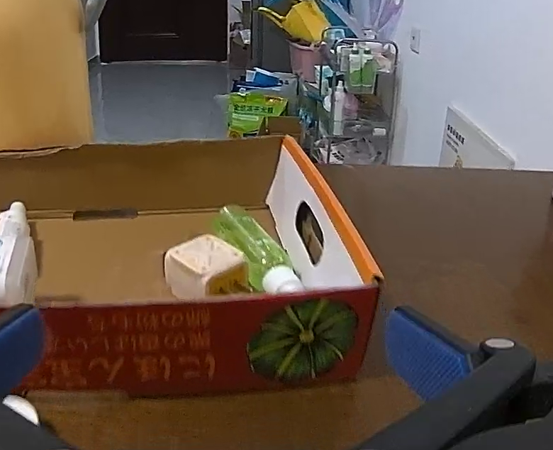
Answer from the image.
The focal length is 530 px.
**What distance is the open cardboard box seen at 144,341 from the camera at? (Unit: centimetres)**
25.3 centimetres

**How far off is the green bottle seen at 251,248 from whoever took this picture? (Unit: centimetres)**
37.4 centimetres

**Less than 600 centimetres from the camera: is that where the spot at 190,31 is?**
yes

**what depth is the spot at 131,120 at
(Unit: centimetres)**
322.0 centimetres

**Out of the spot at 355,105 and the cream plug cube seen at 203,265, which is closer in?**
the cream plug cube seen at 203,265

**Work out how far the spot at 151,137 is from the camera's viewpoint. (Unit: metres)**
2.963 metres

